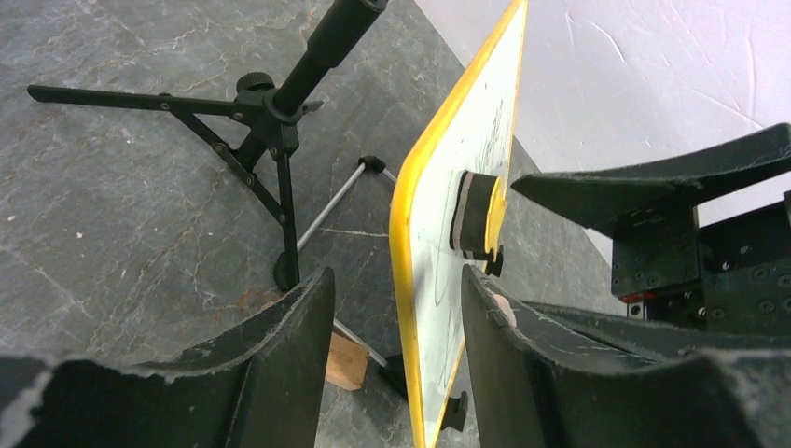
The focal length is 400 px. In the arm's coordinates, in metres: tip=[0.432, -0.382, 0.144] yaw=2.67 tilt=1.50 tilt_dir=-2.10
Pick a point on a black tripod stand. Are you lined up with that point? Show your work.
Black tripod stand: at (268, 107)
Going straight down, the gripper lands at: (396, 275)
Offset right in the picture ≈ -0.049 m
Offset up in the picture ≈ 0.107 m
Picture right, in the arm's axes = (cos(yaw), sin(yaw)) = (cos(2.67), sin(2.67)) = (-0.891, 0.454)
Picture up, in the arm's axes = (-sin(yaw), cos(yaw)) = (-0.454, -0.891)
Move = offset right × picture right + offset up × picture up = -0.049 × (-0.891, 0.454) + 0.107 × (-0.454, -0.891) = (-0.005, -0.118) m
Target = tip + move = (0.432, -0.382) + (-0.005, -0.118) = (0.427, -0.500) m
Length of the move = √((-0.005)² + (-0.118)²) = 0.118 m
Lined up (within 0.02 m)? 0.118 ≥ 0.02, so no
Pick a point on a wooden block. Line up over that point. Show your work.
Wooden block: at (347, 361)
Going straight down, the gripper lands at: (396, 275)
Offset right in the picture ≈ 0.048 m, after correcting for the viewing angle (in raw pixels, the point is left of the landing spot)
Offset up in the picture ≈ 0.002 m
Picture right, in the arm's axes = (cos(yaw), sin(yaw)) = (cos(2.67), sin(2.67)) = (-0.891, 0.454)
Picture up, in the arm's axes = (-sin(yaw), cos(yaw)) = (-0.454, -0.891)
Move = offset right × picture right + offset up × picture up = 0.048 × (-0.891, 0.454) + 0.002 × (-0.454, -0.891) = (-0.044, 0.020) m
Target = tip + move = (0.432, -0.382) + (-0.044, 0.020) = (0.388, -0.362) m
Length of the move = √((-0.044)² + 0.020²) = 0.048 m
Lined up before the move (within 0.02 m)? 0.048 ≥ 0.02, so no
